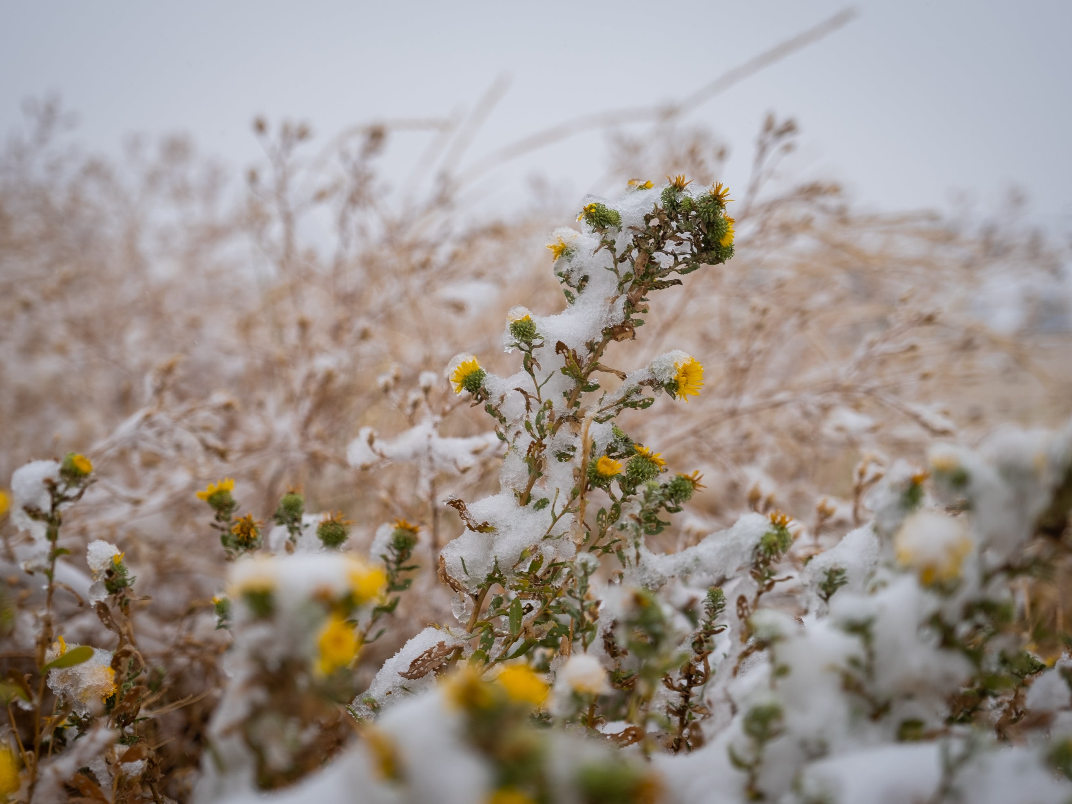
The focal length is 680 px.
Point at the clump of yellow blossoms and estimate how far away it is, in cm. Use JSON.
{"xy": [336, 645], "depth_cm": 26.0}
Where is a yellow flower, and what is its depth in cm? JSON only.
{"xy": [933, 547], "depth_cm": 26.9}
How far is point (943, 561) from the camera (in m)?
0.27
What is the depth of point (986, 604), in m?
0.28
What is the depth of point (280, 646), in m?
0.26
